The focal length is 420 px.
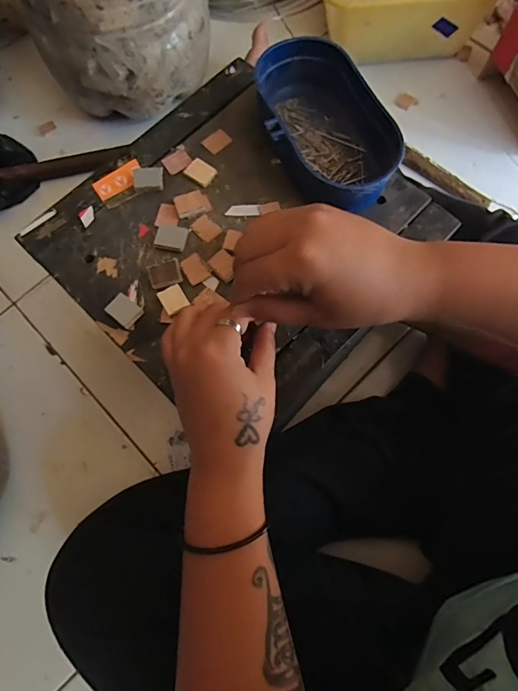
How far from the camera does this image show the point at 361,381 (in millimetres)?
520

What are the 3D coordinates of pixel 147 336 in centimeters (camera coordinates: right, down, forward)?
(-9.0, -0.7, 33.7)

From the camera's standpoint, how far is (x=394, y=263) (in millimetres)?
235

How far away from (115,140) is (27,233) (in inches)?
13.98

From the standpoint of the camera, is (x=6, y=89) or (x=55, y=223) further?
(x=6, y=89)

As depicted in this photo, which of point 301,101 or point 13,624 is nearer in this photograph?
point 301,101

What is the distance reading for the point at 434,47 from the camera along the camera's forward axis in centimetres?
63.4

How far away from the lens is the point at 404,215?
14.03 inches

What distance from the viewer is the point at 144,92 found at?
57.1 cm

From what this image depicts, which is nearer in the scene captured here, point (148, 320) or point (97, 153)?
point (148, 320)

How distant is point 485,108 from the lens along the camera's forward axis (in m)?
0.640

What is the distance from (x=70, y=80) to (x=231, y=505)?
0.613 metres

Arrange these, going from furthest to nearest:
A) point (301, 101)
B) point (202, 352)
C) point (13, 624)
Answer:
point (13, 624)
point (301, 101)
point (202, 352)

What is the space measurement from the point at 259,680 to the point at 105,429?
0.352 metres

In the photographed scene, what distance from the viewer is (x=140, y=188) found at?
0.369m

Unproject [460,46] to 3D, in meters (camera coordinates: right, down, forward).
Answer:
(0.310, -0.459, 0.640)

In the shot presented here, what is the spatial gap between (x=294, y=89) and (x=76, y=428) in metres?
0.451

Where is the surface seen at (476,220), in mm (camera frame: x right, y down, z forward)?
(225, -129, 431)

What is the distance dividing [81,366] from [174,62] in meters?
0.424

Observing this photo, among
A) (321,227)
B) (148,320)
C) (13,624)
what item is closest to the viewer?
(321,227)

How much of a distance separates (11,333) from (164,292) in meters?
0.337

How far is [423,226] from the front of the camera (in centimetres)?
35.5

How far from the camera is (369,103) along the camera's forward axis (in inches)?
13.49
